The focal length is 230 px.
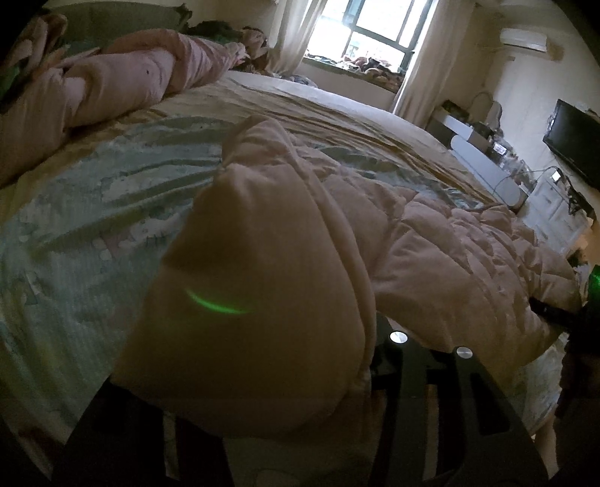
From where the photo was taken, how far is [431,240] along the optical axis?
157 millimetres

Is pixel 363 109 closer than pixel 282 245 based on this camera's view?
No

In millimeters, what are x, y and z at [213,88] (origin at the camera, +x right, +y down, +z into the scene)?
(-359, -633, 771)

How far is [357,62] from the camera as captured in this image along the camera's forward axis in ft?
7.03

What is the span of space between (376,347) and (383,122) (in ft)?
3.88

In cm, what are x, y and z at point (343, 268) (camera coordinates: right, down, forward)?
(1.7, 1.1, 8.6)

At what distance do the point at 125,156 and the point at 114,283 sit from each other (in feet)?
0.94

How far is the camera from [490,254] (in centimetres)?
19.0

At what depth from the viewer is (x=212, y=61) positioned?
72.1cm

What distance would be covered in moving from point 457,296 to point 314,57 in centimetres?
295.9

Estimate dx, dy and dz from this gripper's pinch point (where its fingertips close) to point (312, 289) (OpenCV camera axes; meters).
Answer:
(0.005, -0.018, -0.056)

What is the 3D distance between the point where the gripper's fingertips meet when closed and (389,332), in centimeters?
6.1

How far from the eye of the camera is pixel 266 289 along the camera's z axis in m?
0.07

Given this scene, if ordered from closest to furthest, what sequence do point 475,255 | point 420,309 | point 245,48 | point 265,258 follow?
point 265,258
point 420,309
point 475,255
point 245,48

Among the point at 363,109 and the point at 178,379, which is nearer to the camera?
the point at 178,379

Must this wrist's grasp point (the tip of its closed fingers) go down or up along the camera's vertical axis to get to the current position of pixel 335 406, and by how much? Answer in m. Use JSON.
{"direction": "down", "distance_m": 0.021}

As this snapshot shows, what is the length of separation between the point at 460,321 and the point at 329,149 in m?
0.47

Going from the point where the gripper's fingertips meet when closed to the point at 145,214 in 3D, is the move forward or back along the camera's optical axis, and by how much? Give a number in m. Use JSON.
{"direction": "forward", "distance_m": 0.096}

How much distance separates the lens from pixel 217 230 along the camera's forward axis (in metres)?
0.08

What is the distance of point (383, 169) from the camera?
0.52 metres

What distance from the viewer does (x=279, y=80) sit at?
1282 mm

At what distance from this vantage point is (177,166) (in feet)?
1.05

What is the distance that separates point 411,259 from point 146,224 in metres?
0.26

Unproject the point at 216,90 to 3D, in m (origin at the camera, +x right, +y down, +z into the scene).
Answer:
(-0.331, -0.592, 0.743)

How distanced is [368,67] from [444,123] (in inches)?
43.59

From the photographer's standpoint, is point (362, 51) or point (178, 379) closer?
point (178, 379)

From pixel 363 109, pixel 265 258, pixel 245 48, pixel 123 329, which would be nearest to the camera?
pixel 265 258
